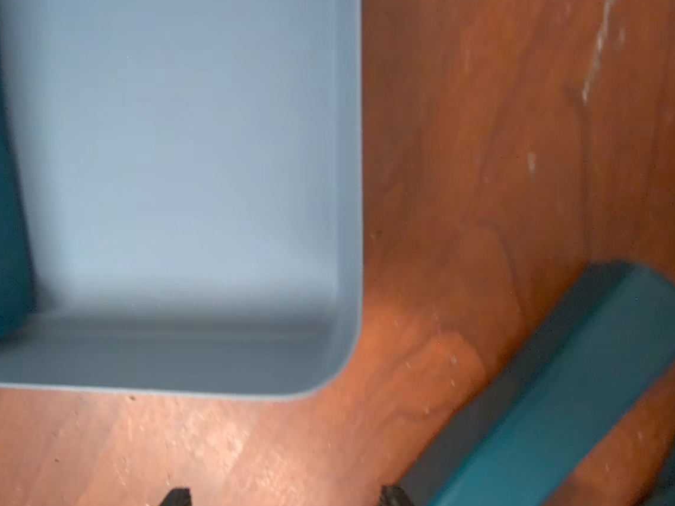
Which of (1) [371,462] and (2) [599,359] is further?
(1) [371,462]

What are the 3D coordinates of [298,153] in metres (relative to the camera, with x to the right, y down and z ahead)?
(-0.017, -0.037, 0.165)

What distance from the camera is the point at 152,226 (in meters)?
0.17

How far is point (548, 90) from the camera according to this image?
6.37 inches

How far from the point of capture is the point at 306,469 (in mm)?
172

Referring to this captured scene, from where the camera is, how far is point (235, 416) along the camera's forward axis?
17.3 cm

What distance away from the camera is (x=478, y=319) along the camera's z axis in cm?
16.6

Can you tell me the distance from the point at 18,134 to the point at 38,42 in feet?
0.13

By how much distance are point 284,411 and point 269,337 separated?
3.2cm

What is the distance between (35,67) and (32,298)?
0.316ft

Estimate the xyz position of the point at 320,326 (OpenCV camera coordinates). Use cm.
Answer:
(-0.8, 3.0, 16.8)

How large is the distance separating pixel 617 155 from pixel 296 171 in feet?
0.39

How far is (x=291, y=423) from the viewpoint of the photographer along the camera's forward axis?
0.17 m

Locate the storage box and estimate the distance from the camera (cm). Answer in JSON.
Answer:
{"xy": [182, 140], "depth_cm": 16.7}

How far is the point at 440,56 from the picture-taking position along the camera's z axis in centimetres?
16.3

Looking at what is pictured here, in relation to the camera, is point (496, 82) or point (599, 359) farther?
point (496, 82)

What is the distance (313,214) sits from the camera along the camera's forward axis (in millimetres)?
166
